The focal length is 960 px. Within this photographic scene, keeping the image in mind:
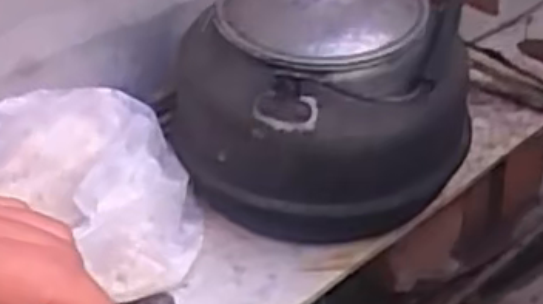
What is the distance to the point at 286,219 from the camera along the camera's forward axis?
2.699 feet

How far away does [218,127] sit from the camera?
85.5cm

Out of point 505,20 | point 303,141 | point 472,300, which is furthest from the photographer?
point 505,20

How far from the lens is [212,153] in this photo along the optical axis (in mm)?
867

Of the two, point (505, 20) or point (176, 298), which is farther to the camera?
point (505, 20)

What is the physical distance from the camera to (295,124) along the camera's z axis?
0.770 metres

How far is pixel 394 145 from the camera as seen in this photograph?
77.5cm

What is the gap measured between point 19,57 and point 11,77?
0.067ft

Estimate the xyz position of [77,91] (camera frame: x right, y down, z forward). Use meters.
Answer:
(-0.184, -0.057, 0.898)

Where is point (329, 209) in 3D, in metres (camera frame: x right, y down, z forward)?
(0.048, 0.047, 0.806)

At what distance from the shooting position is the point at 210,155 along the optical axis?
869 millimetres

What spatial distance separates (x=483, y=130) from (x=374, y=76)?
0.256 meters

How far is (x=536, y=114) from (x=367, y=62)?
30.7 centimetres

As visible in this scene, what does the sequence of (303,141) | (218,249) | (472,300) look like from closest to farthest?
(303,141), (218,249), (472,300)

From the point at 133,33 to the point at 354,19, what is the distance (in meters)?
0.256

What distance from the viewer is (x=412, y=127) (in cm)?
76.8

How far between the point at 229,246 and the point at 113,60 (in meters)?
0.223

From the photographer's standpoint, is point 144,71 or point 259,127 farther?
point 144,71

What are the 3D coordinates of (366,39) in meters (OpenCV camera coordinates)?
(0.077, -0.091, 0.780)

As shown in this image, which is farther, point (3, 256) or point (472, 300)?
point (472, 300)

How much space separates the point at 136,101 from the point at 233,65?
0.136 metres

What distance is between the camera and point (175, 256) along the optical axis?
32.05 inches

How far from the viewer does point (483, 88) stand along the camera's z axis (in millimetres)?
1046
